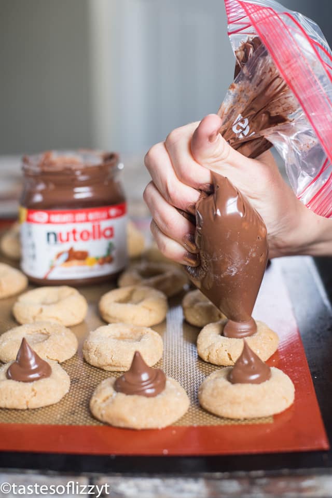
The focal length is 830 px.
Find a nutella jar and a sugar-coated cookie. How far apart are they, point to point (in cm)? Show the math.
Nutella jar: at (72, 217), depth ≈ 61.9 cm
Sugar-coated cookie: at (138, 406), depth ≈ 45.1 cm
Gap across the image ≈ 12.1 cm
Depth gap = 61.9 − 45.1 = 16.8 cm
Distance = √(gap across the image² + depth gap²) = √(12.1² + 16.8²) = 20.7 cm
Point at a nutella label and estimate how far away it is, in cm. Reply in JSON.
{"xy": [73, 242], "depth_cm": 62.3}
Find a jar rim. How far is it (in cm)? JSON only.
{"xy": [69, 161], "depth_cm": 66.8}
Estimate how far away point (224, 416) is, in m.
0.457
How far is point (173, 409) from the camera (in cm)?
45.2
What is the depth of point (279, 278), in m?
0.647
